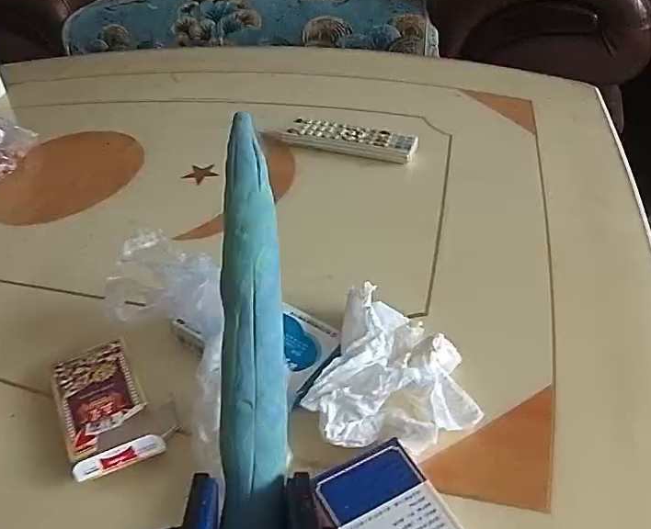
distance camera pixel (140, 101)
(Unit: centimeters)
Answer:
73.0 cm
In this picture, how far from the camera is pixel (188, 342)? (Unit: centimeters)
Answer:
39.2 cm
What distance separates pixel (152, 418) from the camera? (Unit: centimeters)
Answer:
33.1 cm
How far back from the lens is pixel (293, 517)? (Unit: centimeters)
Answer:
9.7 cm
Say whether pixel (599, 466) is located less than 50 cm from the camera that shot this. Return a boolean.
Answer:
true
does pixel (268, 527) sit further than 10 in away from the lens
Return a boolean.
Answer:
false
